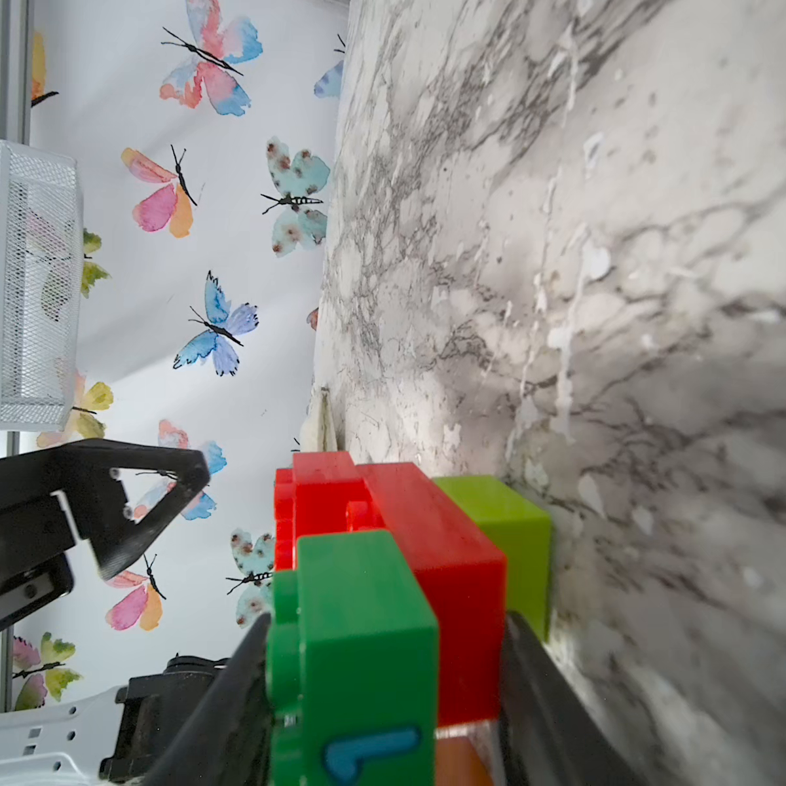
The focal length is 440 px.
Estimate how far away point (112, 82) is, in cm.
56.9
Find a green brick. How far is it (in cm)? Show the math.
Position in the image: (351, 645)
Endpoints: (267, 657), (438, 657)
Size in pixels = 438 - 267 = 171 px
Real size ≈ 2.5 cm
Distance = focal length × real size / size in pixels = 440 × 2.5 / 171 = 6.4 cm
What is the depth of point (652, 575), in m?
0.079
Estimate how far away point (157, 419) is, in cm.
65.9
